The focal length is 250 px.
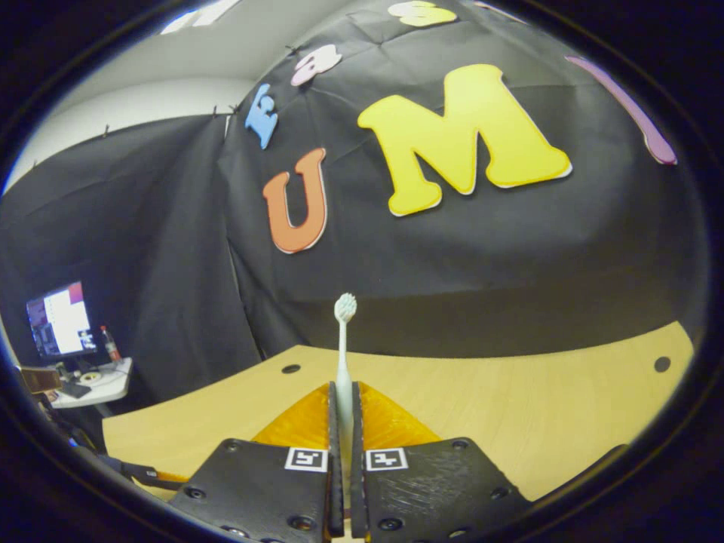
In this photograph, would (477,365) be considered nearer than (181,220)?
Yes

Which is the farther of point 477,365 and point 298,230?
point 298,230

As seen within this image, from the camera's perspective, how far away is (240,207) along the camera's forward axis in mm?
910

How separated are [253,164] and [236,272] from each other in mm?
543

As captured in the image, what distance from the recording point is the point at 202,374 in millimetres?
808

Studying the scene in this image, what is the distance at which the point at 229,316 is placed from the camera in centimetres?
95.2

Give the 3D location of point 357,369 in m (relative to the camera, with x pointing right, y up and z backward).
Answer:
(-0.010, -0.261, -0.536)

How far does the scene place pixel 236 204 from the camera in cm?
92.7

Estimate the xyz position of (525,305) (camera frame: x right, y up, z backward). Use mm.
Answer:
(277, -63, -343)

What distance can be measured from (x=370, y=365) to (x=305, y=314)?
28.2 cm

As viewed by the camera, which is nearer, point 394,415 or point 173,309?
point 394,415

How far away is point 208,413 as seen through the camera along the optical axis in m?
0.40

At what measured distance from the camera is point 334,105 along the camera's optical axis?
52.2cm

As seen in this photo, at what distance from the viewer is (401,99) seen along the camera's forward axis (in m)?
0.39

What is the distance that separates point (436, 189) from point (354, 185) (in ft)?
0.66

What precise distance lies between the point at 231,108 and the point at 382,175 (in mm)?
1356

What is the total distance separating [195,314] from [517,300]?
1.11 m

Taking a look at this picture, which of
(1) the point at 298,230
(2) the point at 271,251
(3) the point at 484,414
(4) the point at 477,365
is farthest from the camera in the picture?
(2) the point at 271,251

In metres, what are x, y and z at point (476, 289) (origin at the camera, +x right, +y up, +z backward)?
(0.198, -0.035, -0.390)

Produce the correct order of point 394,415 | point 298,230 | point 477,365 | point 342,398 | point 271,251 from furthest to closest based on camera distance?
point 271,251 > point 298,230 > point 477,365 > point 342,398 > point 394,415

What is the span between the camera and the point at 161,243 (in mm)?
814

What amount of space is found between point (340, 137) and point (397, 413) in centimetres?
63.2

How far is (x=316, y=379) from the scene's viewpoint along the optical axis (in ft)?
1.71
